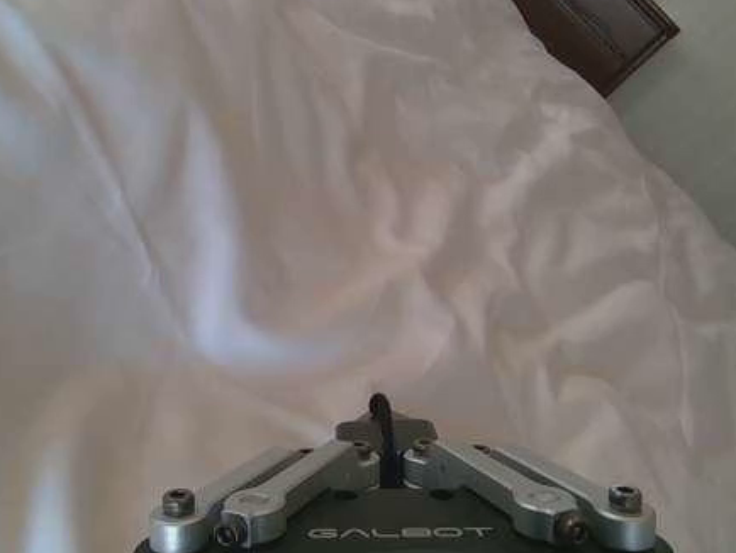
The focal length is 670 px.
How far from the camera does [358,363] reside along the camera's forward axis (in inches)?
10.94

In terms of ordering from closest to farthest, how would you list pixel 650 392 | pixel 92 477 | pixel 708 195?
pixel 92 477, pixel 650 392, pixel 708 195

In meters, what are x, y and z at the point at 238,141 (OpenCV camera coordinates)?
(-0.055, -0.057, 0.282)

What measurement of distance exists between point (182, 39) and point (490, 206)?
30.8 cm

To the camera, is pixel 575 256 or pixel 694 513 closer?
pixel 694 513

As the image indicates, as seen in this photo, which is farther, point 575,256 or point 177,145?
point 575,256

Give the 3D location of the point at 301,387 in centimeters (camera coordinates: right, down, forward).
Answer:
(-2.6, 4.2, 25.4)

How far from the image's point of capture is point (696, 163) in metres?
3.320

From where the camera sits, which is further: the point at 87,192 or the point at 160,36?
the point at 160,36

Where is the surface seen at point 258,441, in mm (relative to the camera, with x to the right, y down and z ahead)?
(-37, 56, 224)

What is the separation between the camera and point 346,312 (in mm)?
296

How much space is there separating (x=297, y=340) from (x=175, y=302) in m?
0.053

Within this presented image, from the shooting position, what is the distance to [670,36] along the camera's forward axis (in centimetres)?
271.6

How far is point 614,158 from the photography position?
3.308 feet

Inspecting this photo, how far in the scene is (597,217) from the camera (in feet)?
2.342

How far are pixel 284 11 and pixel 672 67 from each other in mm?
3246

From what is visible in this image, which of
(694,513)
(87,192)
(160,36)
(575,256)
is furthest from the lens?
(575,256)

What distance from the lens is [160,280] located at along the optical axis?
0.233 meters

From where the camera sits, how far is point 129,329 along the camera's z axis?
220mm

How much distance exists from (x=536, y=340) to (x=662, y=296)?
0.322m

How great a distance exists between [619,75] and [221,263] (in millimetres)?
2910

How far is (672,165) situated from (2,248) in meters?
3.587

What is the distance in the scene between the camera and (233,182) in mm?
268
